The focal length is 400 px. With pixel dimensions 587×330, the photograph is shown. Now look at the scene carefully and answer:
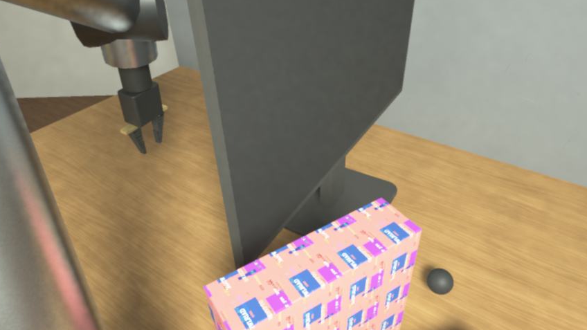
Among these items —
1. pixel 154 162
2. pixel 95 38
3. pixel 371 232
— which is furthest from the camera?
pixel 154 162

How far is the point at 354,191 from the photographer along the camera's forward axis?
2.691ft

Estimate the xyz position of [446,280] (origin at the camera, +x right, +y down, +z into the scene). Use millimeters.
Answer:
(230, 174, 607)

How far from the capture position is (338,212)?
2.534 ft

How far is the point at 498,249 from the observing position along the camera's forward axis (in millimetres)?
699

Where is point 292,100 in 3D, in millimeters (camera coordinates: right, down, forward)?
(-1, -80, 502)

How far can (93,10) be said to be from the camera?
0.369 meters

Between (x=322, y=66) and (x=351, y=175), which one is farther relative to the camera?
(x=351, y=175)

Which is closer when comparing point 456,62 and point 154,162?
point 456,62

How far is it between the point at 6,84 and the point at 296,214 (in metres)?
0.608

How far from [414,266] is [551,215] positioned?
0.303 metres

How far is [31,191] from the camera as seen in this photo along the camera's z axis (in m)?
0.205

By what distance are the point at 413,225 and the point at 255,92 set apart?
0.210m

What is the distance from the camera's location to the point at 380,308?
16.38 inches

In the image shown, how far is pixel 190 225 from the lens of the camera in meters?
0.769

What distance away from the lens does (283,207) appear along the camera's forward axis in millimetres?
569

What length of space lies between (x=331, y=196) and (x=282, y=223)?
0.202 meters
